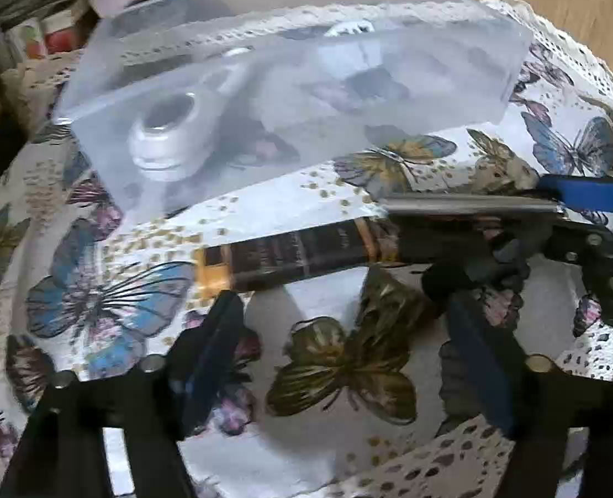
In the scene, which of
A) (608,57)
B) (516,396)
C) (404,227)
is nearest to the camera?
(516,396)

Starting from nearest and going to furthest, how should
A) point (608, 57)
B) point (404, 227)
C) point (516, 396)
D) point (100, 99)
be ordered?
point (516, 396) < point (100, 99) < point (404, 227) < point (608, 57)

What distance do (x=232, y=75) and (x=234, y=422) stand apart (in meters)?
0.129

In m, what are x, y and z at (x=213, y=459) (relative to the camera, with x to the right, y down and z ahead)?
(-0.035, 0.076, 0.102)

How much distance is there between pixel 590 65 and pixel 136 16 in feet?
1.505

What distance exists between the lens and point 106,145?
0.382ft

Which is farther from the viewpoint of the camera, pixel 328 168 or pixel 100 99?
pixel 328 168

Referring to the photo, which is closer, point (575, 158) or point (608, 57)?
point (575, 158)

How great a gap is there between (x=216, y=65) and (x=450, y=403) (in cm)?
15.3

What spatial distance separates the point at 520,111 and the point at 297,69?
19.3 centimetres

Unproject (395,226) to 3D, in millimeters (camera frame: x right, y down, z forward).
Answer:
(40, -10, 149)

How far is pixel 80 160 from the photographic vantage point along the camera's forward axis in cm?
18.6

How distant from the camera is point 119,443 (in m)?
0.102

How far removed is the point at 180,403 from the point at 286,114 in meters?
0.122

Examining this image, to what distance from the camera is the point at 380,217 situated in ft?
0.523

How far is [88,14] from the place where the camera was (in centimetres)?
20.8

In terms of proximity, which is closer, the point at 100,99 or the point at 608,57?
the point at 100,99

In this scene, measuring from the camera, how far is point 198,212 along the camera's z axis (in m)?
0.162

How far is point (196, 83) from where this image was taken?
11.2 centimetres

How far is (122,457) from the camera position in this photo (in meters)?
0.099

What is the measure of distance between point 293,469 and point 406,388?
5.1cm

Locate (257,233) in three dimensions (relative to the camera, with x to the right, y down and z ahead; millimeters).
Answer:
(-23, -7, 156)

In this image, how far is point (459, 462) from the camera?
0.314ft
